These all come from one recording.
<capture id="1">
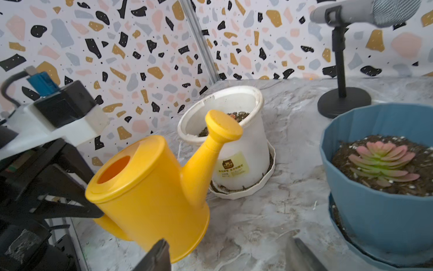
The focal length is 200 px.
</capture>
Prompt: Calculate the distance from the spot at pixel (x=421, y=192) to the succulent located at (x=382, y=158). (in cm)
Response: Roughly 4.3cm.

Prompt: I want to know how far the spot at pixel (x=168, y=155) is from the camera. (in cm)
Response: Roughly 21.7cm.

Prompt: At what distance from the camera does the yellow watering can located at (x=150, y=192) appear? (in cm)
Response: Roughly 19.9cm.

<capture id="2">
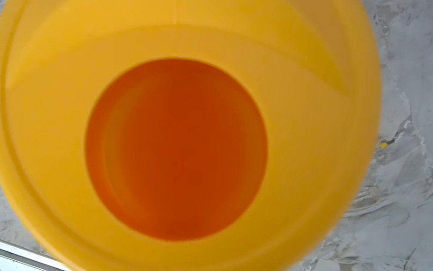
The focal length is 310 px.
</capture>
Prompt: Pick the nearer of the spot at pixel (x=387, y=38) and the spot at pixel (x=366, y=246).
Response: The spot at pixel (x=387, y=38).

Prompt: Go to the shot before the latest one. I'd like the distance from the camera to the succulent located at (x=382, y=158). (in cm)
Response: Roughly 21.0cm.

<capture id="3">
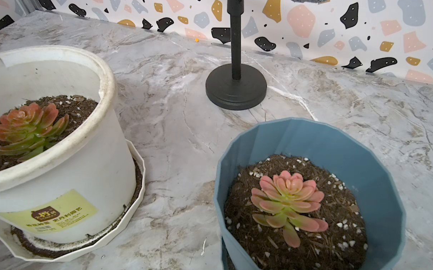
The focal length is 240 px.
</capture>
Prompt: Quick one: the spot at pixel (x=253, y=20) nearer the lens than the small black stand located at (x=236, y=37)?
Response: Nope.

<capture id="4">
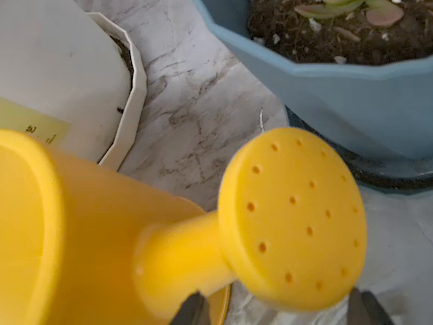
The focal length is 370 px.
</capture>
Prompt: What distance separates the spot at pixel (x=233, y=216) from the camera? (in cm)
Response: Roughly 8.6cm.

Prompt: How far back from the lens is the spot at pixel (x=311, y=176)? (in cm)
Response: Roughly 9.5cm.

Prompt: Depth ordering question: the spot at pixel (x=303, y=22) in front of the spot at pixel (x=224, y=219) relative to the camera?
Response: Nope.

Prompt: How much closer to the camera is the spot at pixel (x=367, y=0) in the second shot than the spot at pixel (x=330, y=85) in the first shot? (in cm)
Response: 22.0cm.

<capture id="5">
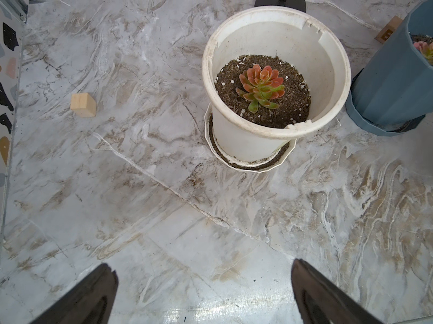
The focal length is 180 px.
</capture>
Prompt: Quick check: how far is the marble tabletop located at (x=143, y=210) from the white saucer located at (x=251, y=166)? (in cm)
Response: Roughly 19.9cm.

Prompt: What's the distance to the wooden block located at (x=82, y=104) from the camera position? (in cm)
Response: Roughly 31.4cm.

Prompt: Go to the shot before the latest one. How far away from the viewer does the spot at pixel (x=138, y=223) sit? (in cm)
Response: Roughly 15.3cm.

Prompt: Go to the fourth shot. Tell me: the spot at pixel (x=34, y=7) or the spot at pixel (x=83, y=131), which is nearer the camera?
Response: The spot at pixel (x=34, y=7).

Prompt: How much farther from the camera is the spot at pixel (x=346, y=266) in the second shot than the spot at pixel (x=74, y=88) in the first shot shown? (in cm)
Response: 23.1cm.

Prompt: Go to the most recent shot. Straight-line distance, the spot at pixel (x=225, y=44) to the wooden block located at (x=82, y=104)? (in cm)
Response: Roughly 26.6cm.

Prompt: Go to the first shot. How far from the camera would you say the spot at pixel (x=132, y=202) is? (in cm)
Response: Roughly 19.7cm.

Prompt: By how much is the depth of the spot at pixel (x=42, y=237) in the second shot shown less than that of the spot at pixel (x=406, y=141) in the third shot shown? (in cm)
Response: 29.6cm.

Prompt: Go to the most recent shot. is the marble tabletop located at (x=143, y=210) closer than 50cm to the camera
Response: Yep.

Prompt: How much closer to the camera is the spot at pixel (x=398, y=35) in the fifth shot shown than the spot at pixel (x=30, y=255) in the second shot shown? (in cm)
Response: 7.6cm.

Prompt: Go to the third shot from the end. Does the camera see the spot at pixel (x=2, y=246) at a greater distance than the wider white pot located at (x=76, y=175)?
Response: Yep.

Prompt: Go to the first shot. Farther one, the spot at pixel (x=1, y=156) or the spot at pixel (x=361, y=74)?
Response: The spot at pixel (x=361, y=74).

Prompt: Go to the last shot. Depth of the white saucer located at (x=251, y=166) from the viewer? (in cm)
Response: Roughly 32.3cm.

